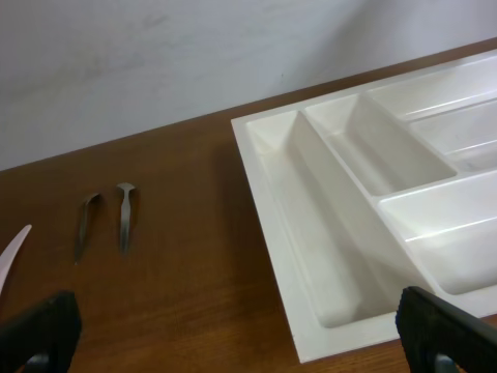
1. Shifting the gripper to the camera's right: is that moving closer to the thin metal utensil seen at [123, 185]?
no
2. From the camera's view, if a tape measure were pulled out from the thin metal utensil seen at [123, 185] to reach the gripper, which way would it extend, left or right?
right
